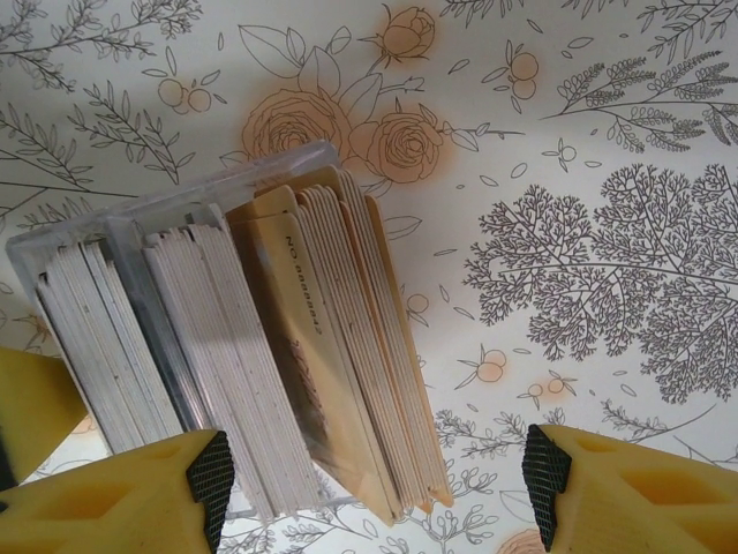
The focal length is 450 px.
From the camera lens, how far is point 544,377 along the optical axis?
0.637ft

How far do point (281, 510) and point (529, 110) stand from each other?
0.16m

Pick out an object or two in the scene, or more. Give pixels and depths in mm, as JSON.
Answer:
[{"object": "credit cards", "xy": [336, 345], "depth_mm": 104}]

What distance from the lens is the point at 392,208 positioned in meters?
0.18

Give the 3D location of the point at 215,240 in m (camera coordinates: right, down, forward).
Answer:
(-0.039, -0.009, 0.112)

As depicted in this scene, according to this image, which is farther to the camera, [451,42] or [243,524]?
[243,524]

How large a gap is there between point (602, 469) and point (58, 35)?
0.21 meters

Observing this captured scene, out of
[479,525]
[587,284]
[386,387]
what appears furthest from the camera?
[479,525]

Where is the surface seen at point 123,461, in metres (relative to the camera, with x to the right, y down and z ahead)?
(-0.043, 0.032, 0.076)

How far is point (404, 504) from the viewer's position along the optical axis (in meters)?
0.12

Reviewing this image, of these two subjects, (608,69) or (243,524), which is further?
(243,524)

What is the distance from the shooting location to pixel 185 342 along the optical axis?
117mm

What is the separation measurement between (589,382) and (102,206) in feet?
0.70

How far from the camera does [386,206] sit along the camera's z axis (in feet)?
0.57

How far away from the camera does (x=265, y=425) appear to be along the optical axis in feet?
0.40

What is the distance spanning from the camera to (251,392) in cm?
12.0

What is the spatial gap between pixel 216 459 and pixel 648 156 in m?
0.18

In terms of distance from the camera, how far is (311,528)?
206 millimetres
